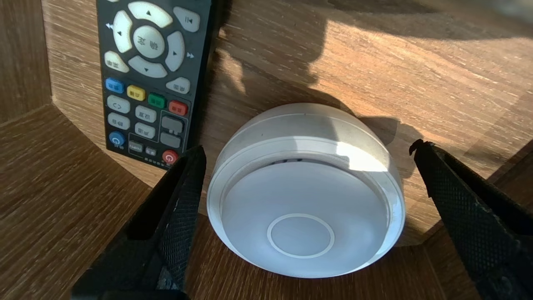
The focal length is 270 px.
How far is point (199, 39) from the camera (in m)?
0.119
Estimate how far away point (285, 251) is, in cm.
11.3
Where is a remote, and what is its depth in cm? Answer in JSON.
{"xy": [158, 33], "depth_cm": 12.1}
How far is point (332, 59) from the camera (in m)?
0.130
